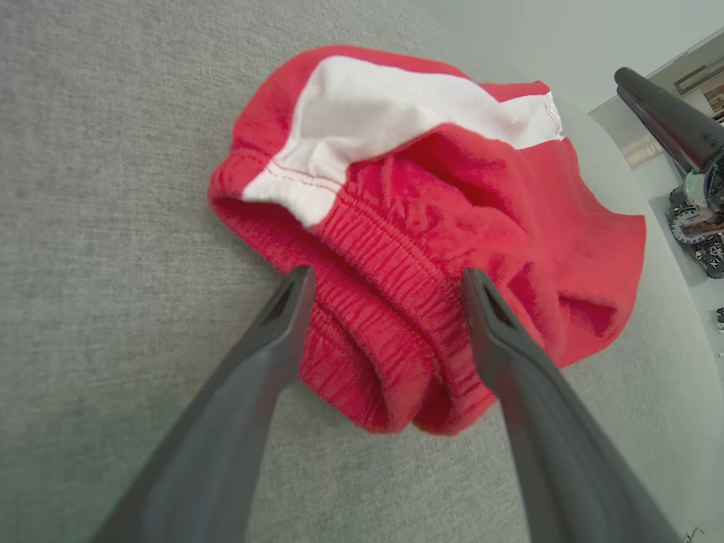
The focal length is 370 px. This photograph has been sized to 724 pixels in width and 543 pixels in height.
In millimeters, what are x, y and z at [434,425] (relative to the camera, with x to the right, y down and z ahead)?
(21, 44, 106)

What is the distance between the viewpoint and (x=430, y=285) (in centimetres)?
10.3

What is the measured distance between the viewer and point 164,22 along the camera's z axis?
13.2 centimetres

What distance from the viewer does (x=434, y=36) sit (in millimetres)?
278

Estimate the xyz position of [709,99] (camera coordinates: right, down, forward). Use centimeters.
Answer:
(313.6, -155.6, 303.4)

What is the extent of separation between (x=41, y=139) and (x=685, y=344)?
53.3 centimetres

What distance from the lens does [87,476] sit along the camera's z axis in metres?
0.082

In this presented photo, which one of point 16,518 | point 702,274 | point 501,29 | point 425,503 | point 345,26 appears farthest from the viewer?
point 702,274

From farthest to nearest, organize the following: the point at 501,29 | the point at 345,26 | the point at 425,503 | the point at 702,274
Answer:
the point at 702,274, the point at 501,29, the point at 345,26, the point at 425,503

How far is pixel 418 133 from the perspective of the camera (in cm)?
10.9

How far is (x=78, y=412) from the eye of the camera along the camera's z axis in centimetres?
8.5

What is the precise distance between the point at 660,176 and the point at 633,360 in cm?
329.4

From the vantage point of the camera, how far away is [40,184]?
9.4 cm

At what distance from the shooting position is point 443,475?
5.38 inches

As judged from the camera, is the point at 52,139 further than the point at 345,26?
No

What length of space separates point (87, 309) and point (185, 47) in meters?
0.101

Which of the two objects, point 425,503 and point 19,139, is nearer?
point 19,139

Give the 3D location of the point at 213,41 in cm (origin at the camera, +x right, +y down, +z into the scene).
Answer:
(-5.8, -9.1, 14.2)

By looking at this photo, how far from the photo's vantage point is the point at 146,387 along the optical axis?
0.094 meters

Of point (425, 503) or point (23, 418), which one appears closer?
point (23, 418)

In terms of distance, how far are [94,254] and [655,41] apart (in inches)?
43.19

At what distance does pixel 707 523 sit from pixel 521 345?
1.696m

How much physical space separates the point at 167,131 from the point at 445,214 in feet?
0.303
